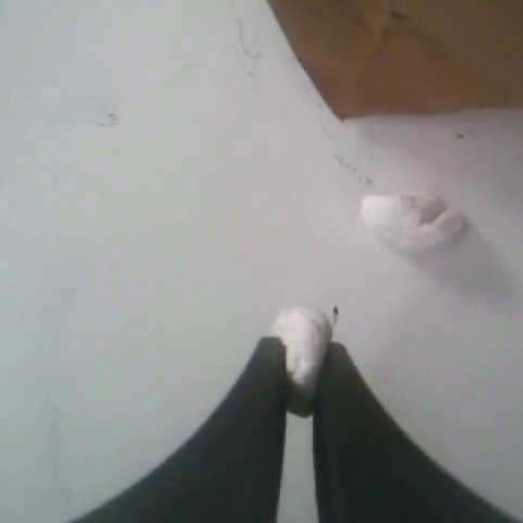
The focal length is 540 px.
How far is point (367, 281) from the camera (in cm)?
16.5
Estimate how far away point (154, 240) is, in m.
0.171
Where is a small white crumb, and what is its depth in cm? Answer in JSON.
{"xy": [414, 223], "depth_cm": 16.3}
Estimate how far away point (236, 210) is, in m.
0.168
